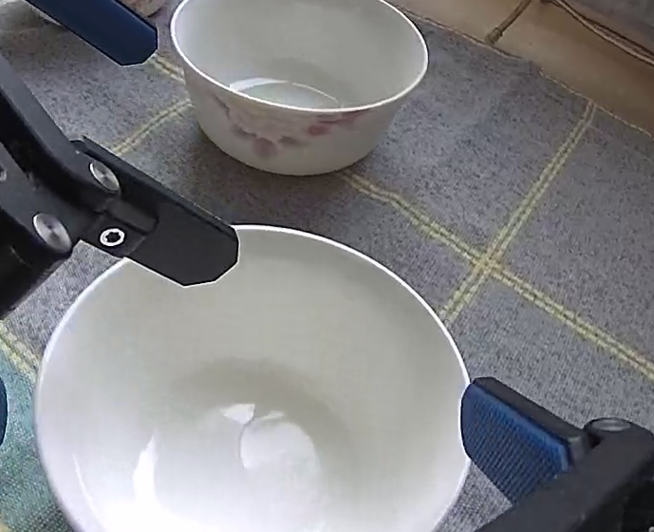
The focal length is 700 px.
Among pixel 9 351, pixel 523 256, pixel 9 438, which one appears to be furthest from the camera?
pixel 523 256

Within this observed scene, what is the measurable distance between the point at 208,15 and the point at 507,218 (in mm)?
156

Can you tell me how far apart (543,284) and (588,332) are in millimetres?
27

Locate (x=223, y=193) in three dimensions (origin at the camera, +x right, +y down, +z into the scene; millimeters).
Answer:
(-40, -28, 272)

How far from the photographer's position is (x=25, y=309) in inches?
8.91

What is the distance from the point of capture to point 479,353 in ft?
0.80

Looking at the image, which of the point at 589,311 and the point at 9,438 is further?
the point at 589,311

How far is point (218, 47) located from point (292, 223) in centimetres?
9.5

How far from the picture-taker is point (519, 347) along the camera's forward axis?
0.819 ft

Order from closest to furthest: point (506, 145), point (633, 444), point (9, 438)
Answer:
1. point (633, 444)
2. point (9, 438)
3. point (506, 145)

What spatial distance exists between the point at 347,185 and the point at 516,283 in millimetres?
79

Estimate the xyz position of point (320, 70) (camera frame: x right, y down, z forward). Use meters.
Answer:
(-0.002, -0.091, 0.325)

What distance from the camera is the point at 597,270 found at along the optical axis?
286 mm

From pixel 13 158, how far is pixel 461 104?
0.28 m

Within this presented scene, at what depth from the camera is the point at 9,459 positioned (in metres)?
0.18

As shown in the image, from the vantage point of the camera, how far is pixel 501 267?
27.6cm

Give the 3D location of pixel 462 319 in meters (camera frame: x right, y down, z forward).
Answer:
(0.049, 0.020, 0.254)

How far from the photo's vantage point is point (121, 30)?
0.20 metres

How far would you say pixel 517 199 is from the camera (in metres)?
0.31

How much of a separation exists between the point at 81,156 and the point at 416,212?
0.19 meters

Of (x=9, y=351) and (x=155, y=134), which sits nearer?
(x=9, y=351)

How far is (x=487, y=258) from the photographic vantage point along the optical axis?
10.93 inches

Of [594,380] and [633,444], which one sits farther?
[594,380]
